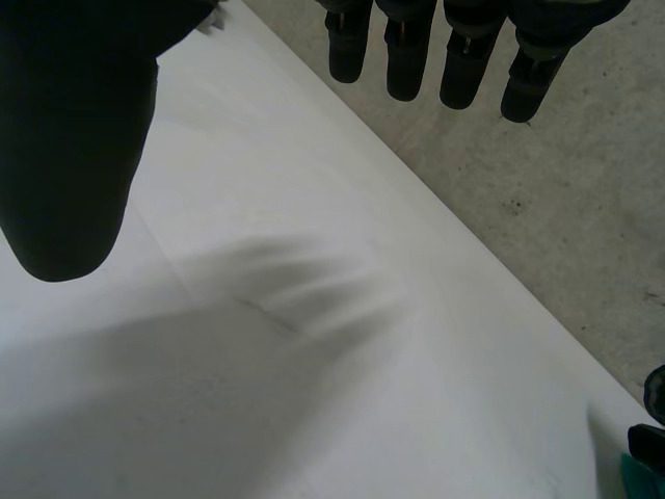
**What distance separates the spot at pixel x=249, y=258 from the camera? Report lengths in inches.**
9 inches

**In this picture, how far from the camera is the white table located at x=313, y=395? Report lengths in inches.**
7 inches

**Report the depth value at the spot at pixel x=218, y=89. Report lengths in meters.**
0.39 meters

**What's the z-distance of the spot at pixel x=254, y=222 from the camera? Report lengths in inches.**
10 inches

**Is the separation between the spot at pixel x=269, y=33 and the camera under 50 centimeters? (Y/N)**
N

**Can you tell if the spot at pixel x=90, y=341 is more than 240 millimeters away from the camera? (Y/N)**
N

